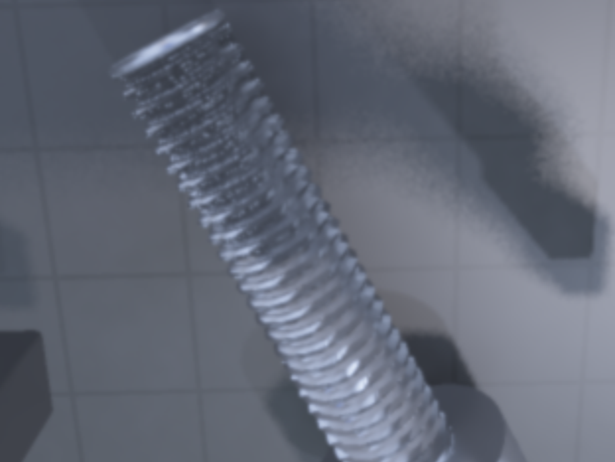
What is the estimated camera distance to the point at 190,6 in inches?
5.27

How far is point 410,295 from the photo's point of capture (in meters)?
0.152

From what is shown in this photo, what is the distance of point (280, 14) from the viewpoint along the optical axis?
134 mm

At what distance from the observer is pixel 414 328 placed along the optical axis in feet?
0.509

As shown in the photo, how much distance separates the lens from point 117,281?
0.154m

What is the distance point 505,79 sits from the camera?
136 mm

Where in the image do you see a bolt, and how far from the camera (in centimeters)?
(338, 342), 12.6 centimeters

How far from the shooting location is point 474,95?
0.451 ft
